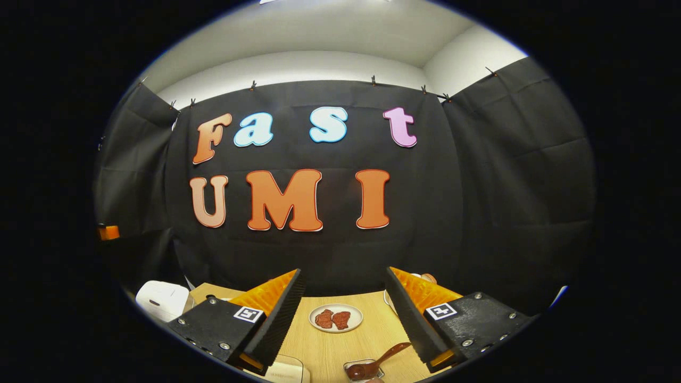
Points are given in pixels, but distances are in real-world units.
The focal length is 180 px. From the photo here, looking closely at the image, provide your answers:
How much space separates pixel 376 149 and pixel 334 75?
86.7cm

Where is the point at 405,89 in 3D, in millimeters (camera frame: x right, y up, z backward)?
(465, 885, -954)

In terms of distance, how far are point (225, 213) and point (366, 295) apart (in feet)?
2.852

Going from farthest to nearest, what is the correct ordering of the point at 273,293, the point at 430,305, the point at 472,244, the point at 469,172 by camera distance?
the point at 469,172
the point at 472,244
the point at 273,293
the point at 430,305

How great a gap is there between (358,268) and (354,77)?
1.555 metres

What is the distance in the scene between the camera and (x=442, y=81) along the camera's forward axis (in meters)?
1.317

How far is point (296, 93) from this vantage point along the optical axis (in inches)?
33.10

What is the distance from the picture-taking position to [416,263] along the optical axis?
33.21 inches

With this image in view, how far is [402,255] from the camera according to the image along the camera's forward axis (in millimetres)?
841

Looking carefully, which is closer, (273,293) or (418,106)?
(273,293)

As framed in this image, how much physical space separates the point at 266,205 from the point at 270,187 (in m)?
0.102

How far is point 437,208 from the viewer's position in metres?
0.881

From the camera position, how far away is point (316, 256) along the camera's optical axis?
0.791m

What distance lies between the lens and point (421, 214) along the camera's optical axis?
0.871 m

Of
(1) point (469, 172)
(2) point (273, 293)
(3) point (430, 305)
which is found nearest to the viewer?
(3) point (430, 305)

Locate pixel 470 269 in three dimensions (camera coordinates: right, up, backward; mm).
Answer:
(762, -495, -698)

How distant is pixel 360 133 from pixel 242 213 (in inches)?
31.23

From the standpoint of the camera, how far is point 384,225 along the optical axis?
83.9cm

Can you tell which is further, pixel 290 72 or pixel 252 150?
pixel 290 72

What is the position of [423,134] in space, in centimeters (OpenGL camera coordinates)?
(52.4, 44.2, -94.2)

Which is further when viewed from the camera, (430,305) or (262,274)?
(262,274)

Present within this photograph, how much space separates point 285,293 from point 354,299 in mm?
770

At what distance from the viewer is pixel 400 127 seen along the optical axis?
0.911m
